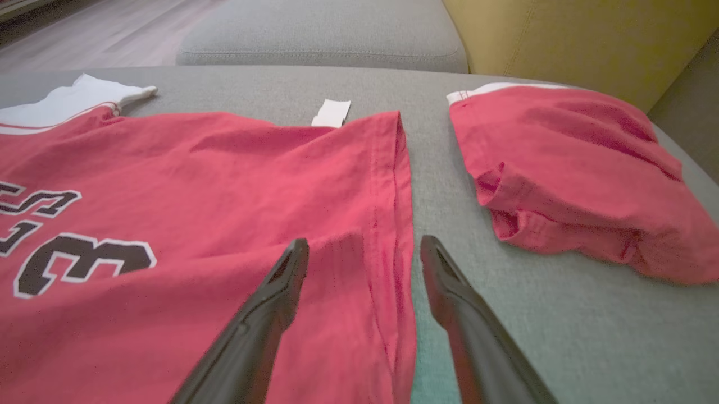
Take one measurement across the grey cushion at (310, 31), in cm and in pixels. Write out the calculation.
True size ≈ 49.9 cm
Endpoints: (193, 28), (458, 36)
Size in pixels = √((458 - 193)² + (36 - 28)²) = 265 px
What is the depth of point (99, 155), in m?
0.195
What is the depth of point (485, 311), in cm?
7.4
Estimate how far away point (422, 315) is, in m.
0.143
